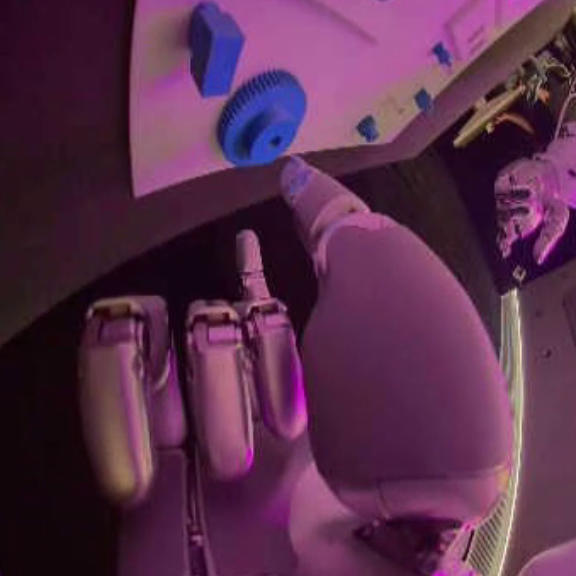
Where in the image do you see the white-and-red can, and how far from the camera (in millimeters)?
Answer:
No white-and-red can in view, so I can't say.
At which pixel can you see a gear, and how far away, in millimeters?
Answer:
(262, 118), 115 millimeters
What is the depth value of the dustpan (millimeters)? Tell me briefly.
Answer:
The camera can't see the dustpan from here.
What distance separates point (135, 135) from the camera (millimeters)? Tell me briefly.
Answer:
It's roughly 89 millimeters from the lens.
